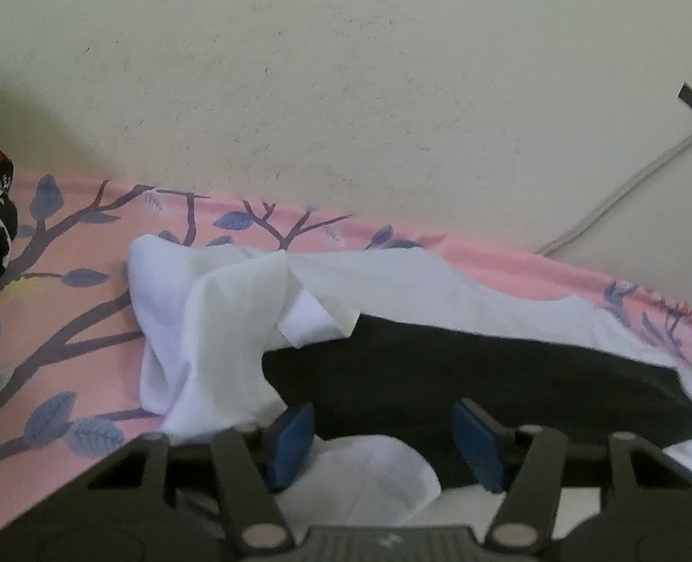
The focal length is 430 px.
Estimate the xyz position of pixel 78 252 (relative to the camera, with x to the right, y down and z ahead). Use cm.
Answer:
(-16.4, -2.0, 22.1)

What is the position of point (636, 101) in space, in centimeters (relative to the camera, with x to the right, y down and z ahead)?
(26.4, -17.5, 30.0)

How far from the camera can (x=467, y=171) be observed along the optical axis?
1.075 feet

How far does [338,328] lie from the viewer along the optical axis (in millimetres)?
195

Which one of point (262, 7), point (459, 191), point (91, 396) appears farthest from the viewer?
point (459, 191)

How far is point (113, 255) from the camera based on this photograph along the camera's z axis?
22.9cm

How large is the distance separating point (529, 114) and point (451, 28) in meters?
0.10

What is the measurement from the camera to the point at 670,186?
363 millimetres

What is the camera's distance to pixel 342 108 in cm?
28.2

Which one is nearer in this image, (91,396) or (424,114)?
(91,396)

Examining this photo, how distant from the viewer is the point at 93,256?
0.22 m

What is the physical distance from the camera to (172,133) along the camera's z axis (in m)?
0.27

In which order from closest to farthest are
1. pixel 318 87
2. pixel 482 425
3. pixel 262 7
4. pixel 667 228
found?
pixel 482 425 < pixel 262 7 < pixel 318 87 < pixel 667 228

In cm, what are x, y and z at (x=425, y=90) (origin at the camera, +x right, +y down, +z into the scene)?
(5.5, -14.0, 28.2)

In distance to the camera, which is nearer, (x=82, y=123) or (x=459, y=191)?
(x=82, y=123)

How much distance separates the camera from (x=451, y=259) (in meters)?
0.36

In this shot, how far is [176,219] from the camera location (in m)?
0.28

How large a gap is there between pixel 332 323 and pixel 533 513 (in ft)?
0.46

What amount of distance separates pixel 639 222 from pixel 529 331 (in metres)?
0.23

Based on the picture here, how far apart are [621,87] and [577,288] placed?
0.707ft

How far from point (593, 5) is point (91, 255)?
15.99 inches

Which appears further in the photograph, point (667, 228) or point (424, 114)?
point (667, 228)

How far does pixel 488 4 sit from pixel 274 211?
8.84 inches
